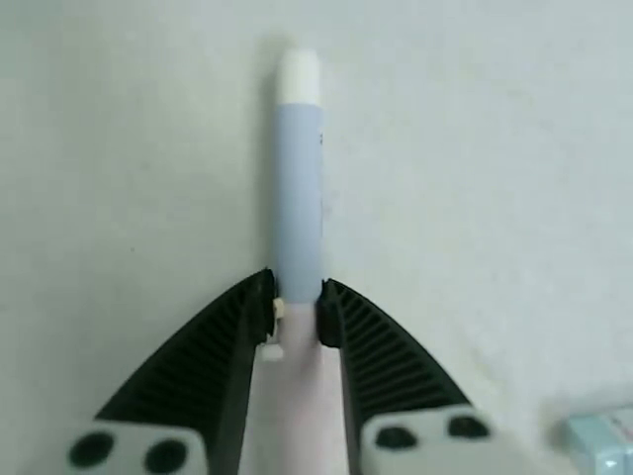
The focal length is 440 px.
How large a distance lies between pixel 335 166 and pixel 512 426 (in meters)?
0.10

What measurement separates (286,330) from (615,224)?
0.10 m

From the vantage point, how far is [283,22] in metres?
0.13

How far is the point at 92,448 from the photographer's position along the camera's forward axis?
0.242 feet

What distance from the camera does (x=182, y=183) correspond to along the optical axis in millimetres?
141

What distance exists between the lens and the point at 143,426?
0.08 metres

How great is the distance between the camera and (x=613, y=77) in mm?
128

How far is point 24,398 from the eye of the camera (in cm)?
15.5

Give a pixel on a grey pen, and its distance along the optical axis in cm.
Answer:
[298,178], 13.0 cm

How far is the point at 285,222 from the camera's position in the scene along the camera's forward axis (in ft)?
0.43

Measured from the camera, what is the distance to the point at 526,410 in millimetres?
142

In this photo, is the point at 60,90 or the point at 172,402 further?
the point at 60,90

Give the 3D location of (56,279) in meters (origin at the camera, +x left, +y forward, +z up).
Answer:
(0.090, 0.149, -0.014)

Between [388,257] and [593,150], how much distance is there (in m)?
0.07

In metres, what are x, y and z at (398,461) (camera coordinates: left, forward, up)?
(-0.012, 0.073, -0.037)

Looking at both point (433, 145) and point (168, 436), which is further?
point (433, 145)
